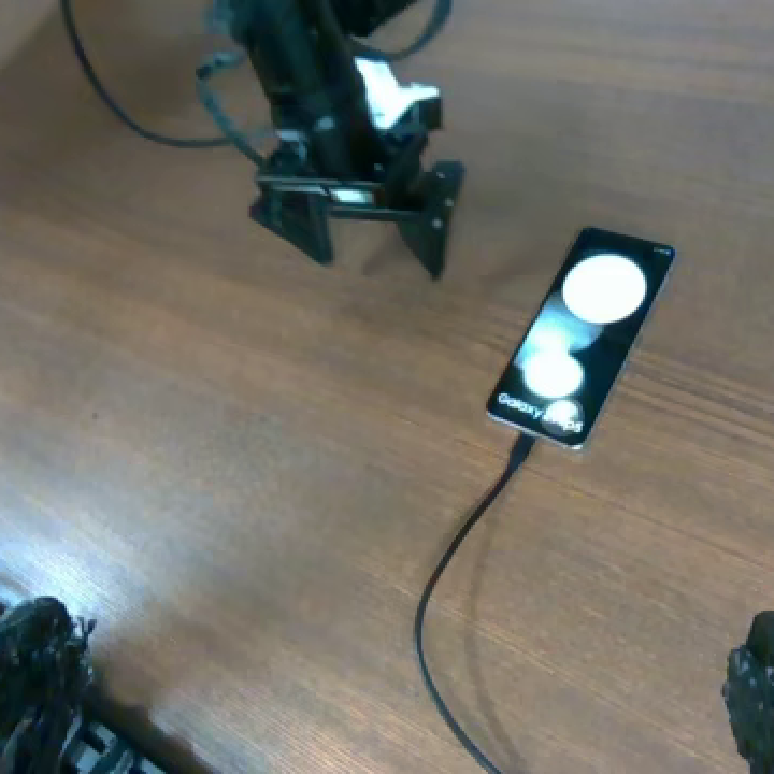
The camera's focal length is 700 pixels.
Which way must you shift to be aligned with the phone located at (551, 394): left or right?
I'd say right.

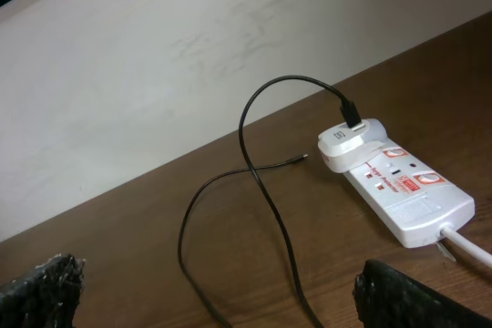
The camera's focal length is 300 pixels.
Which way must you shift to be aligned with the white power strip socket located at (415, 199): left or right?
I'd say right.

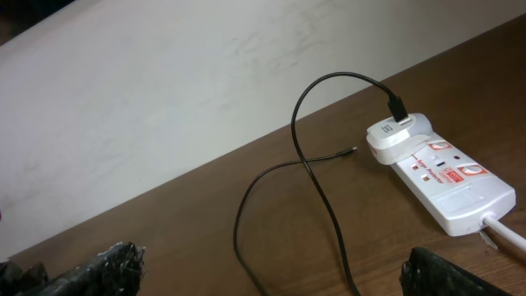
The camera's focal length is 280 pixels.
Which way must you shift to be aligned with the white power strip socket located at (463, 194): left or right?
I'd say right.

